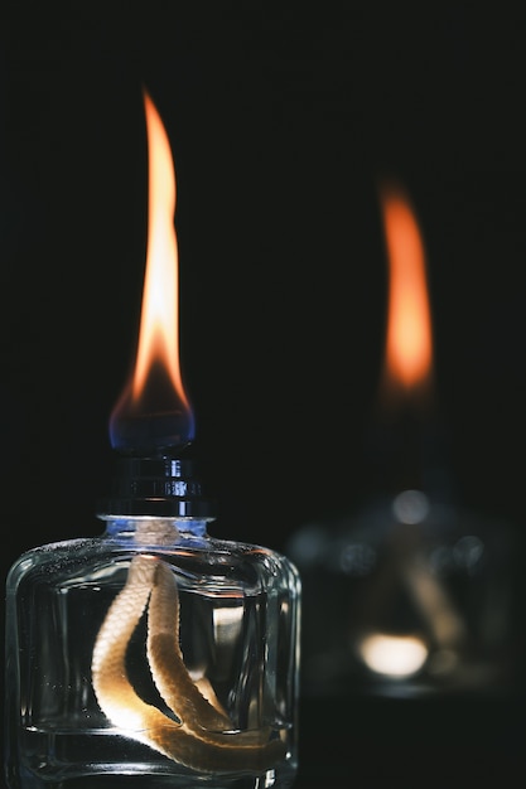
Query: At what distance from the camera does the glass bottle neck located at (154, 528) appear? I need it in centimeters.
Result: 45.6 cm from the camera.
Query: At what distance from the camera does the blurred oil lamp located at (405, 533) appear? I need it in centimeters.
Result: 71.0 cm from the camera.
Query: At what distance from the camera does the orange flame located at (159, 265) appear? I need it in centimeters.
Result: 47.2 cm from the camera.
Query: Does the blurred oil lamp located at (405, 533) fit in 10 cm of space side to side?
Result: Yes
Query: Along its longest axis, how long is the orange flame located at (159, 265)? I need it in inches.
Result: My estimate is 3.0 in.
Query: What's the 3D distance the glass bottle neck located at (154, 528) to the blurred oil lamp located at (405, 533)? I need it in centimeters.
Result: Roughly 26.6 cm in a straight line.
